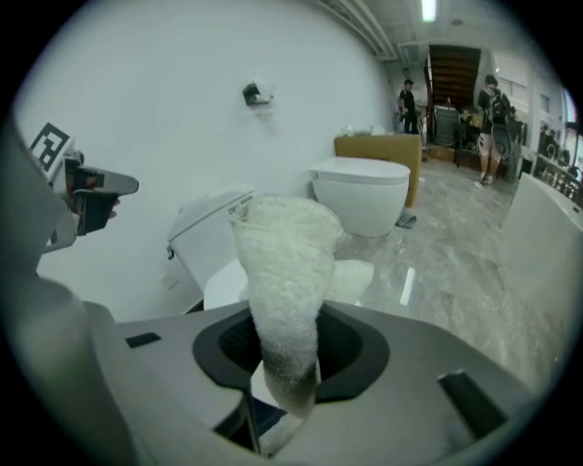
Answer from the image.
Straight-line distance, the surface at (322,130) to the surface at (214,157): 1.041 metres.
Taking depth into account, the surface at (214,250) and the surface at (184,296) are 0.545 metres apart.
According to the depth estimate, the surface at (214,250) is 0.473 metres from the camera.
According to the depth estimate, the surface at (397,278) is 0.660 metres from the camera.
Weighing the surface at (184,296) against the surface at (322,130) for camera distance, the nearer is the surface at (184,296).
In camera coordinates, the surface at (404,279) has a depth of 0.640 metres.
